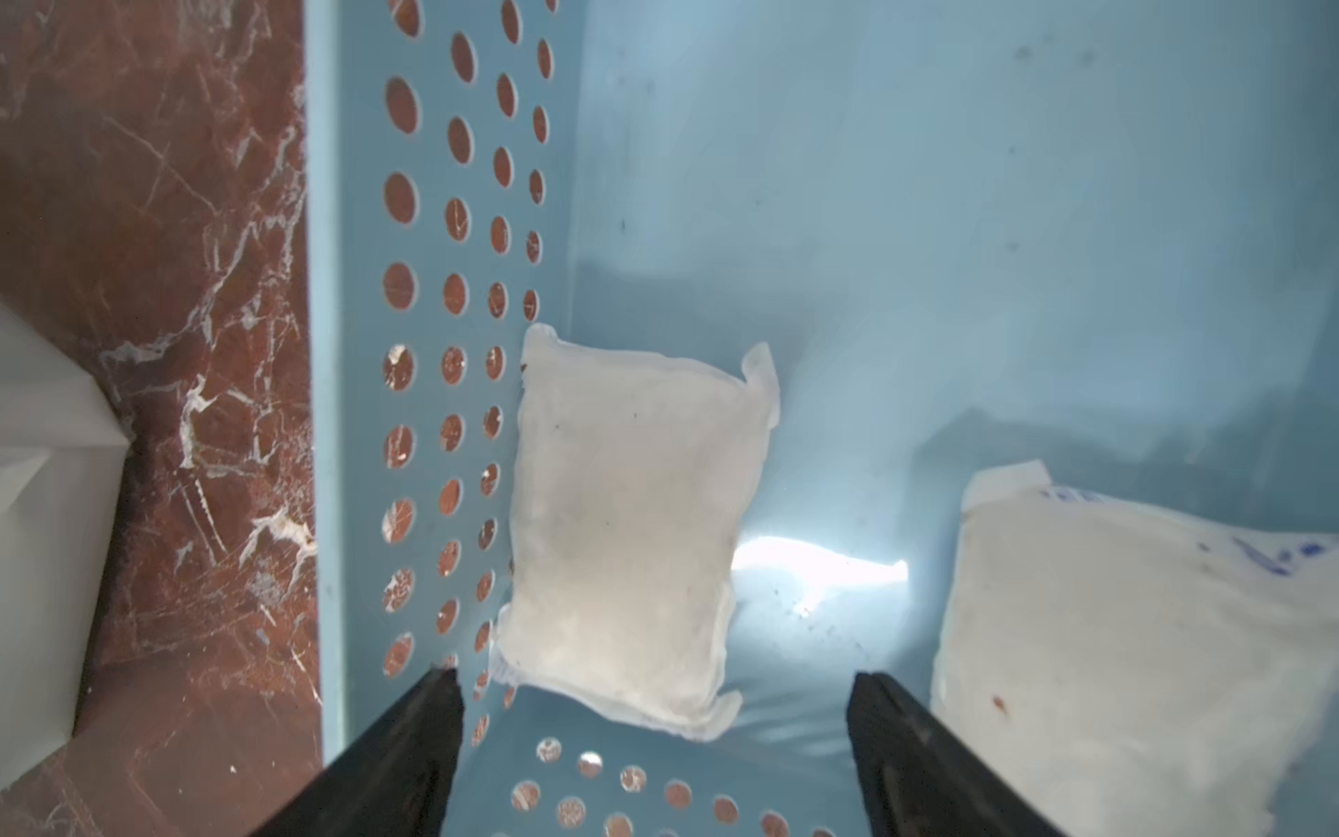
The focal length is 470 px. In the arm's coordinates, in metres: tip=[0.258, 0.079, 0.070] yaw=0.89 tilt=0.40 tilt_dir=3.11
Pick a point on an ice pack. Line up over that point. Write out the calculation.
Ice pack: at (630, 522)
Spot straight below the gripper: (688, 602)
Gap right in the image: about -0.017 m
Gap up in the image: about 0.020 m
Image right, in the arm's axes = (cos(yaw), sin(yaw)) = (cos(0.89), sin(0.89)) = (0.629, 0.777)
Image up, in the arm's axes = (-sin(yaw), cos(yaw)) = (-0.777, 0.629)
Move = gap right * image right + gap up * image up = -0.017 * (0.629, 0.777) + 0.020 * (-0.777, 0.629) = (-0.026, -0.001) m
Target = tip + move = (0.258, 0.079) + (-0.026, -0.001) = (0.232, 0.078) m
Length of the move = sqrt((-0.026)^2 + (-0.001)^2) = 0.026 m
Lined up to begin with (within 0.02 m)? 0.026 >= 0.02, so no
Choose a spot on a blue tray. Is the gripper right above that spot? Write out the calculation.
Blue tray: at (941, 181)
Spot straight below the gripper: (688, 602)
Gap right in the image: about 0.061 m
Gap up in the image: about 0.106 m
Image right, in the arm's axes = (cos(yaw), sin(yaw)) = (cos(0.89), sin(0.89)) = (0.629, 0.777)
Image up, in the arm's axes = (-sin(yaw), cos(yaw)) = (-0.777, 0.629)
Move = gap right * image right + gap up * image up = 0.061 * (0.629, 0.777) + 0.106 * (-0.777, 0.629) = (-0.044, 0.114) m
Target = tip + move = (0.258, 0.079) + (-0.044, 0.114) = (0.214, 0.193) m
Length of the move = sqrt((-0.044)^2 + 0.114^2) = 0.122 m
Lined up (within 0.02 m)? 0.122 >= 0.02, so no
